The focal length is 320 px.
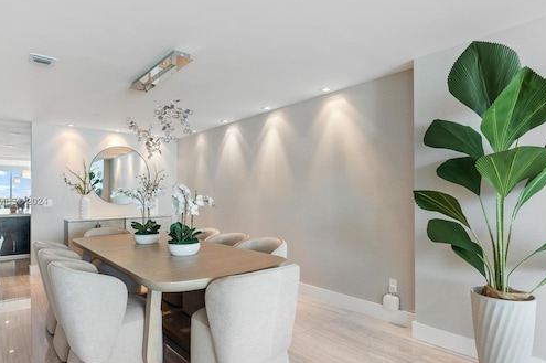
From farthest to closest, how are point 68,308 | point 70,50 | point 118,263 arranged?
point 70,50 > point 118,263 > point 68,308

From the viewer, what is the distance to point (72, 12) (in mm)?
2047

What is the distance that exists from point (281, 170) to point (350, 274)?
1.63 metres

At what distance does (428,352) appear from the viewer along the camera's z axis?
2517 mm

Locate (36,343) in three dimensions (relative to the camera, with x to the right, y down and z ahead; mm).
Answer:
(-1992, 1368, 2487)

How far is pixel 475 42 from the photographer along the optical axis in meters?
2.11

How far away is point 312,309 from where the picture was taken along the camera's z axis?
344 cm

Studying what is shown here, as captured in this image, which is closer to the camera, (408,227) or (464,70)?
(464,70)

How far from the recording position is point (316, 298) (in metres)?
3.79

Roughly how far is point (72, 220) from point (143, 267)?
392 centimetres

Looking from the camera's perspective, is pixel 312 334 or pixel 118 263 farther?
pixel 312 334

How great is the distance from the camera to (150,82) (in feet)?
10.1

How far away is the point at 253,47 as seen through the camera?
2.62m

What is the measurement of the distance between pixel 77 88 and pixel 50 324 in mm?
2422

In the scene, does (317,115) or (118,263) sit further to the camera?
(317,115)

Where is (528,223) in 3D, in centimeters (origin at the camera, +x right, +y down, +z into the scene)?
(179, 30, 228)

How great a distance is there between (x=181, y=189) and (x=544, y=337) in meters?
2.85

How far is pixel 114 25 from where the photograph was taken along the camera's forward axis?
222cm

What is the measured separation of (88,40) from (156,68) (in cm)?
58

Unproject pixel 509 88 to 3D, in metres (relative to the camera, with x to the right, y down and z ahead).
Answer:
(1.29, -0.50, 1.84)

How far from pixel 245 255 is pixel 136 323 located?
917 mm

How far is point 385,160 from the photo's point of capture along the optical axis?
326 centimetres

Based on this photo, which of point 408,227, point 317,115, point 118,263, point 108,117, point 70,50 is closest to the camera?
point 118,263
